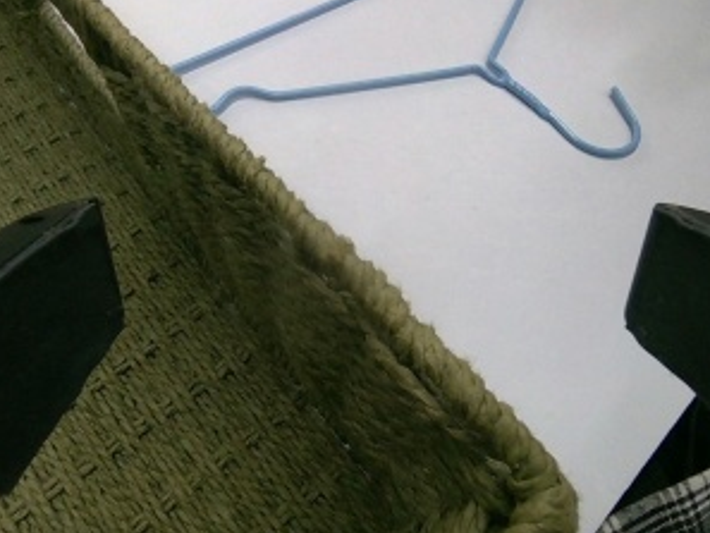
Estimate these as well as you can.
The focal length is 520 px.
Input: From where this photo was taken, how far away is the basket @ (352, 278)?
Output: 0.090 m
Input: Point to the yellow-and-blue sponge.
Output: no yellow-and-blue sponge visible
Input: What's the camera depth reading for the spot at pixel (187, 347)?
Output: 0.203 m
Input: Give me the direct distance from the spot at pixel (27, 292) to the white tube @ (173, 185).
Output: not in view
